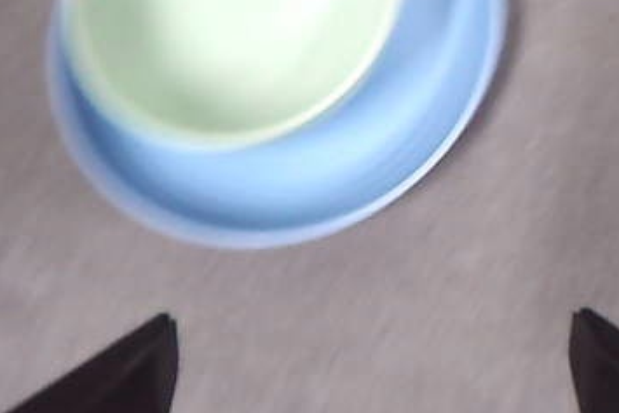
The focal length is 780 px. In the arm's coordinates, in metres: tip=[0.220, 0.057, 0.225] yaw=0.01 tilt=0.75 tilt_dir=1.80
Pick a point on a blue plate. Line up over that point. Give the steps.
Blue plate: pixel (297, 187)
Going straight down, the gripper lands at: (469, 404)
Offset right in the image ≈ -0.072 m
Offset up in the image ≈ 0.092 m
Image right, in the arm's axes = (cos(yaw), sin(yaw)) = (cos(0.01), sin(0.01)) = (1.000, 0.010)
Image up, in the arm's axes = (-sin(yaw), cos(yaw)) = (-0.010, 1.000)
Move = offset right * image right + offset up * image up = -0.072 * (1.000, 0.010) + 0.092 * (-0.010, 1.000) = (-0.073, 0.091) m
Goal = tip + move = (0.220, 0.057) + (-0.073, 0.091) = (0.147, 0.148) m
Distance to move = sqrt((-0.073)^2 + 0.091^2) = 0.117 m
Lined up to begin with (within 0.02 m)? 0.117 >= 0.02, so no
